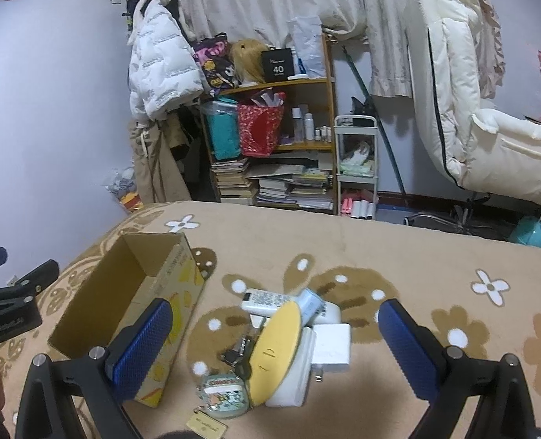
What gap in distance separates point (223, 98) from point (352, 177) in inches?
29.32

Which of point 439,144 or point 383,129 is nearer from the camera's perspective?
point 439,144

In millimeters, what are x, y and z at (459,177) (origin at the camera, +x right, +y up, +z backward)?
(586, 140, -577)

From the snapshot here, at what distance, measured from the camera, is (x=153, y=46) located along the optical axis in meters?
0.781

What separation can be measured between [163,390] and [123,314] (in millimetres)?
173

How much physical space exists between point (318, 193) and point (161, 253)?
3.235 feet

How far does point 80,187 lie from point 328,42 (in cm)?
150.6

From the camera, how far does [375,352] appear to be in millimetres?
259

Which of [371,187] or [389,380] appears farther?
[371,187]

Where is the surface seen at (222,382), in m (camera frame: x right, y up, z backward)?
(-0.057, -0.190, -0.232)

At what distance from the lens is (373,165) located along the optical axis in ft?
3.478

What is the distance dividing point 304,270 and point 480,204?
0.876 meters

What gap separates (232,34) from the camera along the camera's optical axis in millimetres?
1037

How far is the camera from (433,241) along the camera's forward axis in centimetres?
42.5

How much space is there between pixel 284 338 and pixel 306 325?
52 millimetres

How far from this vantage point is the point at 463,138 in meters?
0.505

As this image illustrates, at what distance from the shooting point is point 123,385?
5.4 centimetres

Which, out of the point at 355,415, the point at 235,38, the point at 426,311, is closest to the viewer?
the point at 355,415

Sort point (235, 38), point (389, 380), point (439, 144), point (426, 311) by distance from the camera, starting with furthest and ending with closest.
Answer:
point (235, 38) > point (439, 144) > point (426, 311) > point (389, 380)

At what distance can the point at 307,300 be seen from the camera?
29.0 centimetres

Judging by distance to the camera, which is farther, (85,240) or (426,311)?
(85,240)

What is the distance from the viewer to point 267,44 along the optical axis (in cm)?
102.0

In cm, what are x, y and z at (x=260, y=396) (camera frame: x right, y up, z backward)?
(-1.3, -20.8, -22.9)
